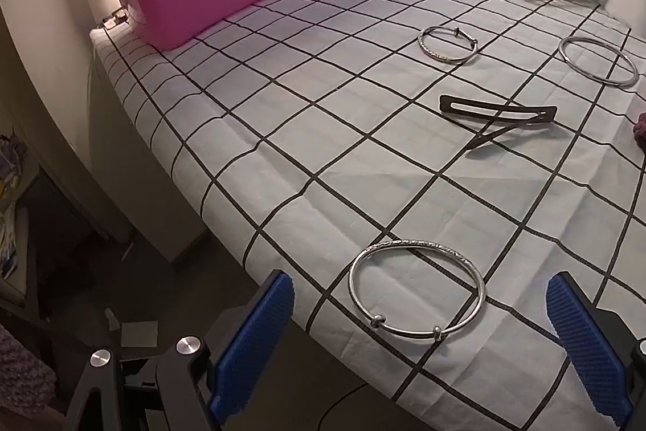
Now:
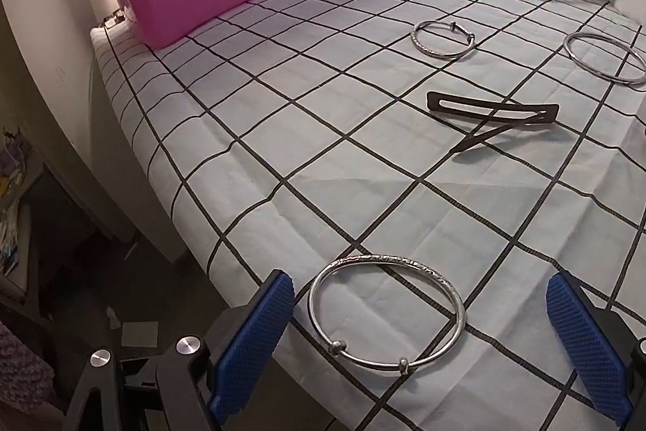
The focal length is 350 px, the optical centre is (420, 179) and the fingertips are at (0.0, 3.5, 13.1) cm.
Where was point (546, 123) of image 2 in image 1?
[545, 123]
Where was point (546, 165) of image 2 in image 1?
[546, 160]
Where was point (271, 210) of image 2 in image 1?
[304, 204]
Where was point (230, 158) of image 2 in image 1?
[259, 156]
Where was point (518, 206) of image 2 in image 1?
[524, 196]
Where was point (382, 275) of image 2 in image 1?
[411, 257]
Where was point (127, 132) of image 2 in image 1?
[143, 133]
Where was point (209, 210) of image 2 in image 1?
[244, 205]
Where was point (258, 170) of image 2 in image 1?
[287, 167]
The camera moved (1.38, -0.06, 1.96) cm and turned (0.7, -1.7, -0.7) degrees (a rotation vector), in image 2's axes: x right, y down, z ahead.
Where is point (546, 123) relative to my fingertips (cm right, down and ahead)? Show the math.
Same point in image 1: (545, 123)
Lens distortion: too large to triangulate
Depth ~ 17.3 cm
Right of the camera ~ 6.6 cm
Down from the camera ~ -2.9 cm
From the fingertips = (right, down, depth) - fingertips = (6.6, -2.9, 17.3) - (0.0, 3.5, 13.1) = (6.6, -6.4, 4.2) cm
If I closed now, would that point be between the fingertips? no
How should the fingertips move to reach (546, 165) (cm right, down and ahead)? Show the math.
Same point in image 1: (546, 160)
Lens distortion: too large to triangulate
Depth ~ 15.3 cm
Right of the camera ~ 5.7 cm
Down from the camera ~ -0.6 cm
From the fingertips = (right, down, depth) - fingertips = (5.7, -0.6, 15.3) - (0.0, 3.5, 13.1) = (5.7, -4.1, 2.2) cm
If I closed now, would that point be between the fingertips? no
